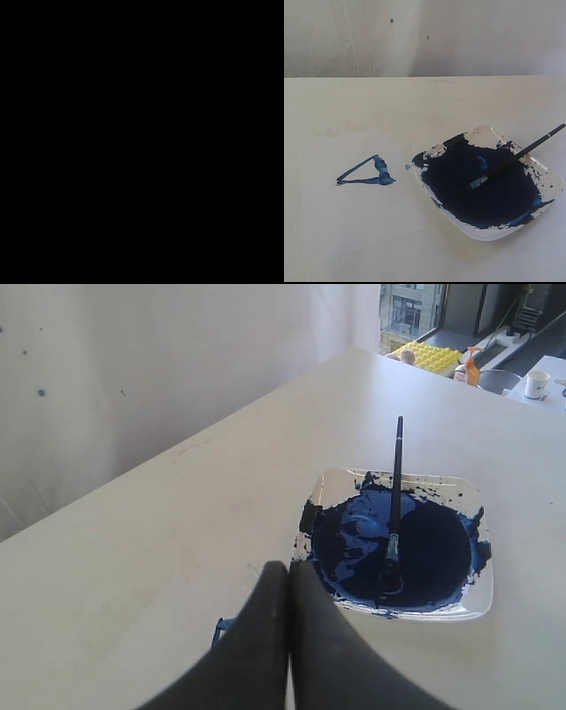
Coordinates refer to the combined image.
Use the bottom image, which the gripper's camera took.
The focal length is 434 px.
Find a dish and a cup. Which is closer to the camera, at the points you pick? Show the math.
Dish: at (477, 590), depth ≈ 49.4 cm
Cup: at (537, 384), depth ≈ 162.1 cm
Comparison: 49.4 < 162.1
Answer: dish
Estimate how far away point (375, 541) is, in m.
0.569
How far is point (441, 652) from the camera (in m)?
0.458
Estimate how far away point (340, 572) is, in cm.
53.8
